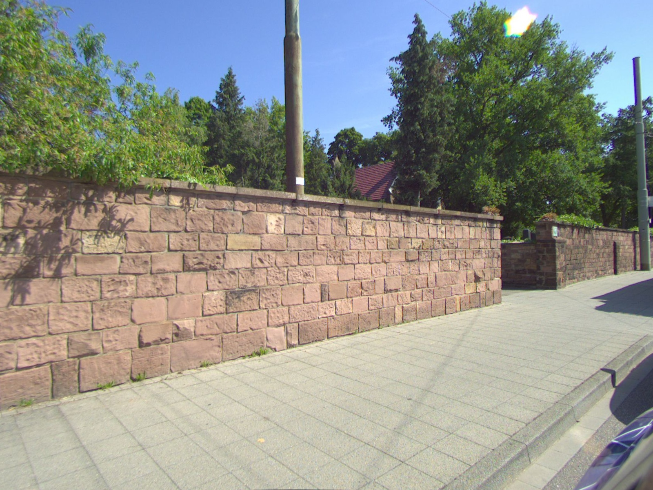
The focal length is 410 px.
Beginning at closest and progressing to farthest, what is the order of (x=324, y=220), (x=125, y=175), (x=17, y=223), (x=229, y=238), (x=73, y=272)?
(x=17, y=223) < (x=73, y=272) < (x=125, y=175) < (x=229, y=238) < (x=324, y=220)

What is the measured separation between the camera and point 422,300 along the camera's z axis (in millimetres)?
7357

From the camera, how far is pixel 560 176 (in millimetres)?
28227

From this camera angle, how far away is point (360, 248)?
6.24 meters

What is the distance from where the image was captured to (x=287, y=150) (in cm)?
706

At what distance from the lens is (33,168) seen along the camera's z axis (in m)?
3.24

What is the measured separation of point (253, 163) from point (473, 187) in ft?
48.5

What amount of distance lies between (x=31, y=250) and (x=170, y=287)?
1269mm

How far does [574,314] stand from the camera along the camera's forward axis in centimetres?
834

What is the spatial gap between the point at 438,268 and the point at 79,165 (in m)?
6.20

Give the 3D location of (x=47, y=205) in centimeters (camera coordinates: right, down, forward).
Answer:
(-241, -33, 333)

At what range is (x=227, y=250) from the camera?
15.1ft

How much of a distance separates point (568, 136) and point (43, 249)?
33.7m

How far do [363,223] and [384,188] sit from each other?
43.0 metres

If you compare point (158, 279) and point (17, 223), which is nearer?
point (17, 223)

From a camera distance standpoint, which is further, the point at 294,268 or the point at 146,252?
the point at 294,268

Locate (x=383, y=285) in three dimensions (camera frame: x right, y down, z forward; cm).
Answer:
(91, 62, 657)

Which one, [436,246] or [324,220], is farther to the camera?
[436,246]

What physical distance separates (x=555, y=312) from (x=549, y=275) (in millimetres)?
5312

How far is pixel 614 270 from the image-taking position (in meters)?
18.2

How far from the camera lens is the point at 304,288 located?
5405 millimetres

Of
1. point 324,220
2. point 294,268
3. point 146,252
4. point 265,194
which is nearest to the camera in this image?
point 146,252

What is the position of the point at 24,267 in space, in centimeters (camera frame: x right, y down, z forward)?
(-252, 18, 323)
